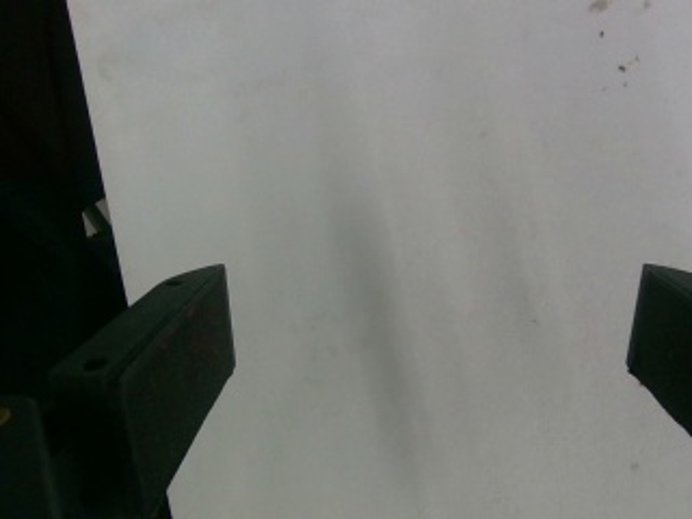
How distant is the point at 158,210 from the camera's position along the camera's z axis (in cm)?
17.8

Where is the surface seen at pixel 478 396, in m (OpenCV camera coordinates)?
(0.046, 0.047, 0.158)

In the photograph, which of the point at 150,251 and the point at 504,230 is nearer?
the point at 504,230

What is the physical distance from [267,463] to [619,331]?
5.15 inches

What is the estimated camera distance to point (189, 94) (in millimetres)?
176

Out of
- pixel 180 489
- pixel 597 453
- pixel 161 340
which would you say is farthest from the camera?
pixel 180 489

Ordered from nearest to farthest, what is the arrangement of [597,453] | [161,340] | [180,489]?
[161,340] < [597,453] < [180,489]

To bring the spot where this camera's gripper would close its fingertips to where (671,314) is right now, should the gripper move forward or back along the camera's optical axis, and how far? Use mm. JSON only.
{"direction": "back", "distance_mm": 32}

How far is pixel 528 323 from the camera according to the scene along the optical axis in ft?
0.506

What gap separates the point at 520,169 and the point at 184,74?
125 mm

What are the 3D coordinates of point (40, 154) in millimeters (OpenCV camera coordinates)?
(-196, -68, 320)

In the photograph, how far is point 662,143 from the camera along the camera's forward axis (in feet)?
0.478

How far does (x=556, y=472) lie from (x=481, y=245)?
0.081 metres

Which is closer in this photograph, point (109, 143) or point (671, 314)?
point (671, 314)

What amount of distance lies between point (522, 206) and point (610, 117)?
1.63 inches

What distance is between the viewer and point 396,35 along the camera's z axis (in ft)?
0.529

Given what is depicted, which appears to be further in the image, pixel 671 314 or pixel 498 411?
pixel 498 411

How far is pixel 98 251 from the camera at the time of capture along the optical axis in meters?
0.316

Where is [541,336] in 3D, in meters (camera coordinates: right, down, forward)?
(0.066, 0.026, 0.154)

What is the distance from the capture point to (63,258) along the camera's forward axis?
0.304 metres

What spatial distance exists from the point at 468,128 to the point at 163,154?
110mm

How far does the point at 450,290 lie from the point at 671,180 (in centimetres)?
8.1

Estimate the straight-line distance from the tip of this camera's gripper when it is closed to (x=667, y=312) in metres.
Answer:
0.050

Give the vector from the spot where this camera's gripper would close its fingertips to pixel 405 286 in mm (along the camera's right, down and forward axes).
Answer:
(2, 3, 51)

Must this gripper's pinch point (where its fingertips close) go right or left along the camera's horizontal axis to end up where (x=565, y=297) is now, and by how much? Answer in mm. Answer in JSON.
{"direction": "right", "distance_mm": 55}

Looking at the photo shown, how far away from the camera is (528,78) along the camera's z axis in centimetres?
15.3

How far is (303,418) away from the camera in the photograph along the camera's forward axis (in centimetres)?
16.9
